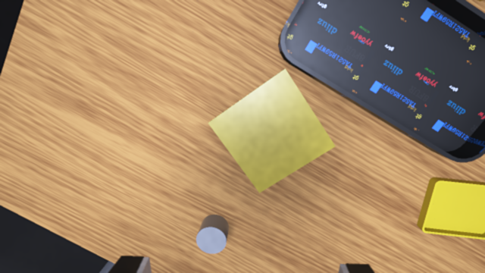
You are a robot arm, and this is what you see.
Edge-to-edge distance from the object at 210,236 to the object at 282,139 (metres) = 0.05 m
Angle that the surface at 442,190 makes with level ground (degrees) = 0 degrees
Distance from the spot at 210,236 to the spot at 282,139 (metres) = 0.13 m
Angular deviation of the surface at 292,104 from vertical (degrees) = 90 degrees
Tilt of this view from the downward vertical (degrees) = 14 degrees
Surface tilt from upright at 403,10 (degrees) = 90 degrees
